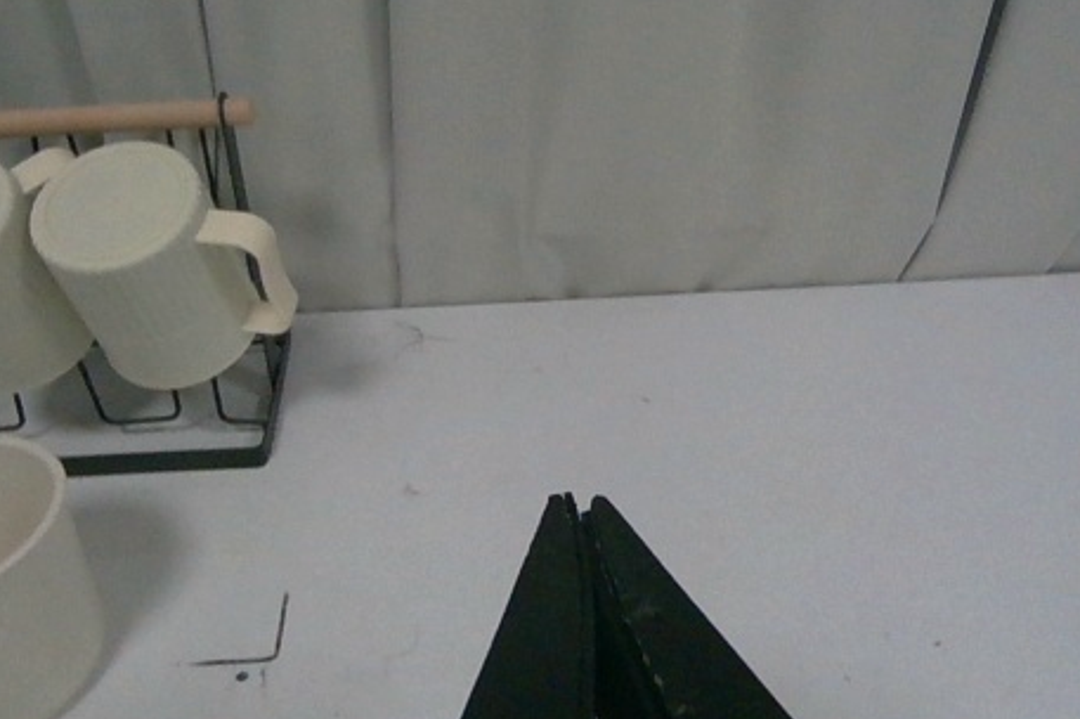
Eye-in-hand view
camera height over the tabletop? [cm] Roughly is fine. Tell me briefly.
The camera is 33 centimeters above the tabletop.
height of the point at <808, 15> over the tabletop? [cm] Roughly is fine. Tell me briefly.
The point at <808, 15> is 20 centimeters above the tabletop.
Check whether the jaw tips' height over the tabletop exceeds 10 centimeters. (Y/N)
Y
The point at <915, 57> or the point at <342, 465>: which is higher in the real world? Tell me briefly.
The one that's higher is the point at <915, 57>.
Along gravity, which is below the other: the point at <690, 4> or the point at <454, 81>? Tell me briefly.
The one that's lower is the point at <454, 81>.
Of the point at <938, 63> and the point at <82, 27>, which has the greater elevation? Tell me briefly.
Of the point at <938, 63> and the point at <82, 27>, the point at <82, 27> is higher.
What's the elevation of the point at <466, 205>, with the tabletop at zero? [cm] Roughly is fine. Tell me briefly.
Relative to the tabletop, the height of the point at <466, 205> is 8 centimeters.
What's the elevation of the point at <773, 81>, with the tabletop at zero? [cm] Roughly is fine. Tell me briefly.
The point at <773, 81> is 16 centimeters above the tabletop.
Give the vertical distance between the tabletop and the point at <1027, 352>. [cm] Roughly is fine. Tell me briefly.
Measured up from the tabletop, the point at <1027, 352> is at 0 centimeters.
